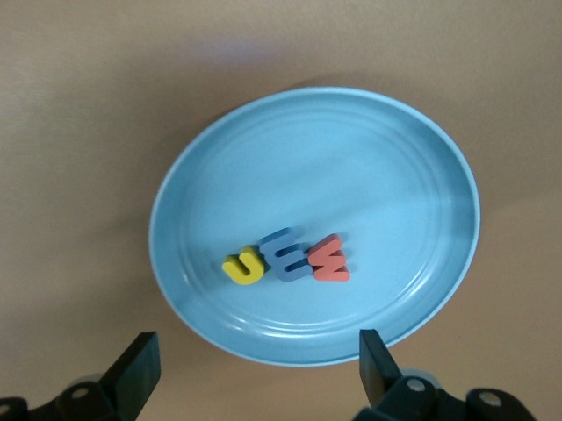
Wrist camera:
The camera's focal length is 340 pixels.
Query: From the camera, how far is the surface at 40,245? Measure in millimeters. Leave out the unit.
Result: 223
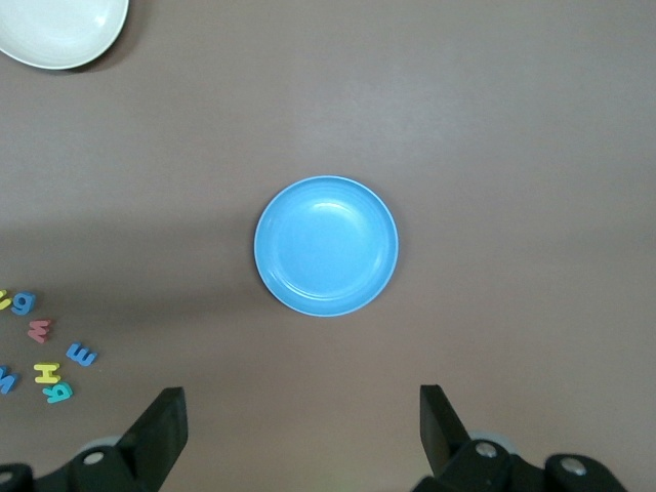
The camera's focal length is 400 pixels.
Query: From the camera, how far is the surface at 560,296? Measure in millimeters. Leave out the unit.
Result: 603
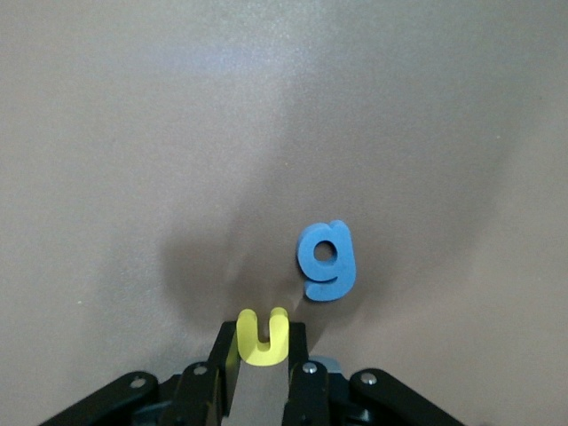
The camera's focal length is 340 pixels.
Query: From the camera, how far is the surface at 183,130? Measure in millimeters. Leave out the unit.
Result: 143
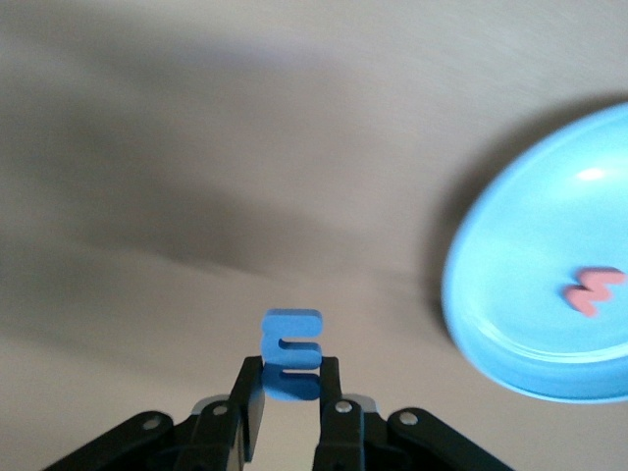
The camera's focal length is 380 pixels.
Query: From the camera, how far is the surface at 584,371? Measure in millimeters. Leave out the unit.
Result: 261
